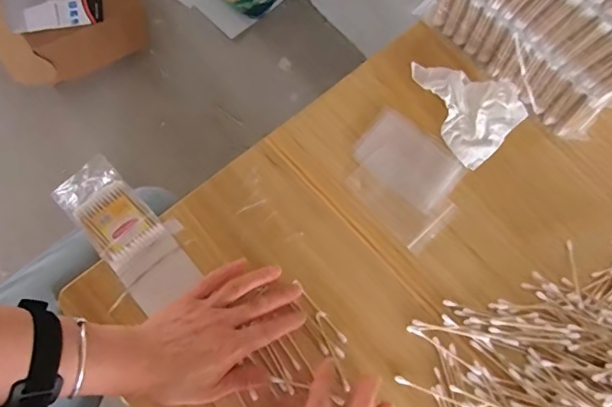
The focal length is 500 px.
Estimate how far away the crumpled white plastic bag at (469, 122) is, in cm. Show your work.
Opposite edges: (417, 63), (471, 170)
Actual span: about 13.9 cm
Span in pixels = sqrt((471 - 417)^2 + (170 - 63)^2) = 120 px
Depth = focal length * actual span / span in pixels = 500 * 13.9 / 120 = 57.9 cm
